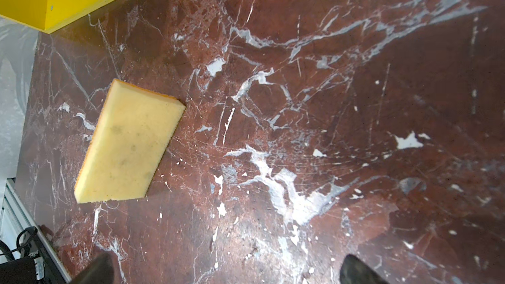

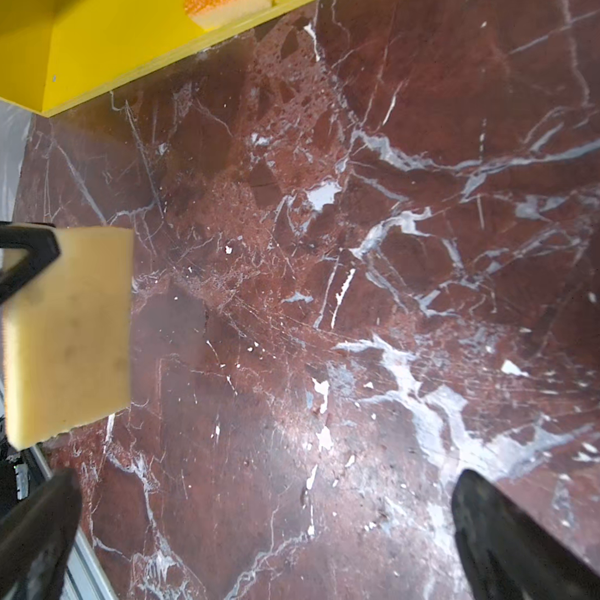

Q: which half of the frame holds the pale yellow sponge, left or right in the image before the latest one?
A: left
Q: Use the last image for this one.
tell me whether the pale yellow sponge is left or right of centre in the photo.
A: left
